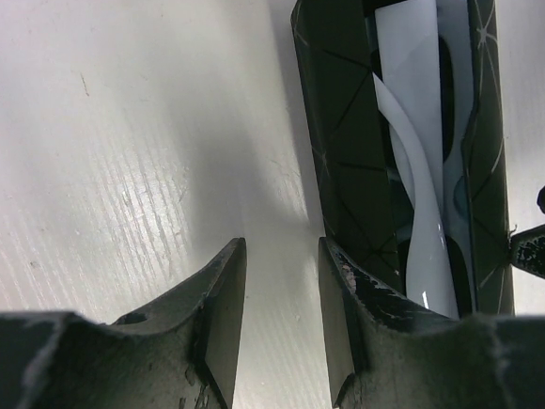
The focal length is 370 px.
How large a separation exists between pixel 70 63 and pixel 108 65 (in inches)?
0.50

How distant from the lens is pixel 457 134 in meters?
0.119

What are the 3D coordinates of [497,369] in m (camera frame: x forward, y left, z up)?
(0.030, -0.019, -0.014)

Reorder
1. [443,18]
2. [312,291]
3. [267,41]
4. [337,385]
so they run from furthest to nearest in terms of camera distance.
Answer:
[312,291] > [267,41] > [443,18] > [337,385]

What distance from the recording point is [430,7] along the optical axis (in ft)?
0.371

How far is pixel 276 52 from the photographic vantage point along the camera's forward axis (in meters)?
0.139

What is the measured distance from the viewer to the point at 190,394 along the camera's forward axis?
0.066m

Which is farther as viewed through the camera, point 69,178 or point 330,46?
point 69,178

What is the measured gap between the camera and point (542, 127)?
0.524ft

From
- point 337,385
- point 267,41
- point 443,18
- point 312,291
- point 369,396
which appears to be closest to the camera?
point 369,396

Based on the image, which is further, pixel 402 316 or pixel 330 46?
pixel 330 46

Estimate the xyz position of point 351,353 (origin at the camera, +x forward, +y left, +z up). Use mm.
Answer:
(72, -16, -29)

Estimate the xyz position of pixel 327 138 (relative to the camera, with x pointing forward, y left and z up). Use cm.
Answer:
(12.2, -1.8, 2.2)

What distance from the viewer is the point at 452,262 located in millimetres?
131

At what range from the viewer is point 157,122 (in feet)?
0.453

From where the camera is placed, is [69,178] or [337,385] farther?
[69,178]

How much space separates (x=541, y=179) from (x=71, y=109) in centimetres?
20.2

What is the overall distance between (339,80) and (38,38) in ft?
0.344

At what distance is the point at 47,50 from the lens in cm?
12.9

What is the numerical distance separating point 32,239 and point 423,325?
0.459 ft

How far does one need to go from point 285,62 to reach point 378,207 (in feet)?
0.217

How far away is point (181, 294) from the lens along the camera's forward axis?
0.292 feet

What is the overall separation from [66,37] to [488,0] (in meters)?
0.141
